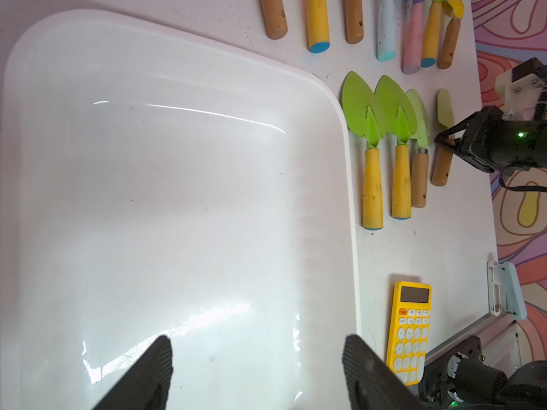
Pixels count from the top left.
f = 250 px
Operator: How far in front of the tool tip does the yellow handle near 372,200 sit along the gripper's pointing direction, ignoring sideways offset, in centimetres?
Robot: 23.4 centimeters
Operator: Given the gripper's current pointing direction, how far ahead of the fingertips is the calculator near 410,313, in centimetres?
Robot: 19.6 centimeters
Operator: Find the left/right offset of the calculator near 410,313 relative to the tips of the gripper. Give it in centimetres.
Robot: Right: 22.0 centimeters
Operator: The gripper must shift which way to line up with the yellow handle near 372,200, left or right?
Robot: Right
